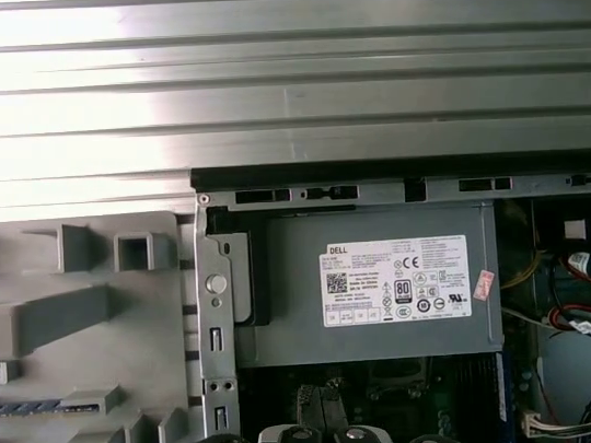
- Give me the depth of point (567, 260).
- 32.3 cm
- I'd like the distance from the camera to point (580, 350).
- 37.8 cm
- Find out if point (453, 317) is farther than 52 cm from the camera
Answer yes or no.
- No
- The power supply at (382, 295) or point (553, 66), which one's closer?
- The power supply at (382, 295)
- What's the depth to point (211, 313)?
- 20.8 cm
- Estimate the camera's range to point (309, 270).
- 22.4 cm
